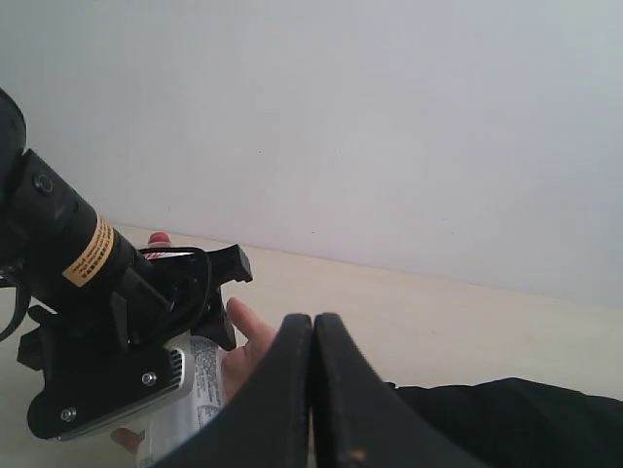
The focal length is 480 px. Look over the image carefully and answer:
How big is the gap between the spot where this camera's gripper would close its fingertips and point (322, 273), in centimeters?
64.5

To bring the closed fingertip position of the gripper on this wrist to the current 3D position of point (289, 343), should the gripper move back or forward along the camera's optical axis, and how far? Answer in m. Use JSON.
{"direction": "back", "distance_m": 0.022}

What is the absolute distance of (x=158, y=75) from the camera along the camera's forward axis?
0.734 metres

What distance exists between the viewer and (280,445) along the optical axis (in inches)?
2.55

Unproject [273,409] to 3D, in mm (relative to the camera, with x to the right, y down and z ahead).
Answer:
(-6, 30, 75)

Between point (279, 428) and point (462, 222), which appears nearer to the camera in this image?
point (279, 428)

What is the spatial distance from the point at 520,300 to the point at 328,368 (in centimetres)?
73.7

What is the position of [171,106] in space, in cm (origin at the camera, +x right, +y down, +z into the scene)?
(-21.5, -16.8, 75.0)

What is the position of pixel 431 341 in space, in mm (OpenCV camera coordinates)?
(158, 165, 625)

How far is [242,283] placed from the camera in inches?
28.02

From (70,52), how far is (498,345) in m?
0.752

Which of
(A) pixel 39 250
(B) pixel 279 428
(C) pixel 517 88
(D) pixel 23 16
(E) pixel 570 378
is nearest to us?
(B) pixel 279 428

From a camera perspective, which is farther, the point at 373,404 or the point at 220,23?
the point at 220,23

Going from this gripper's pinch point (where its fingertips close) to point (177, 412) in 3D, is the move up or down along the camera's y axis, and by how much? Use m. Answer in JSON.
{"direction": "down", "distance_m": 0.067}

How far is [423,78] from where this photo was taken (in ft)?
2.174

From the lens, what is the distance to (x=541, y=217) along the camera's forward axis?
2.343ft

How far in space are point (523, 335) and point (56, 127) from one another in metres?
0.787

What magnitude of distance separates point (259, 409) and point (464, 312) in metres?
0.673

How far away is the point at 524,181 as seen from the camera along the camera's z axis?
0.696m

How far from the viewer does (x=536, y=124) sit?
0.660 metres

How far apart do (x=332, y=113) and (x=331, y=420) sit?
25.95 inches

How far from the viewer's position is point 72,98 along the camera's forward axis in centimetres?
77.6

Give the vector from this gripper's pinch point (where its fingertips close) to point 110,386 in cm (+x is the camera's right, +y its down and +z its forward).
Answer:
(-9.6, 4.8, 11.0)

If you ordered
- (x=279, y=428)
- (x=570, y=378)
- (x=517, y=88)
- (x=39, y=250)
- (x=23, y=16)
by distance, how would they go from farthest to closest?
(x=23, y=16) → (x=517, y=88) → (x=570, y=378) → (x=39, y=250) → (x=279, y=428)

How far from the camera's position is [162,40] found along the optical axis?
0.709 m

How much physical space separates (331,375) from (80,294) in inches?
7.85

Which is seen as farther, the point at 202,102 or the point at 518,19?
the point at 202,102
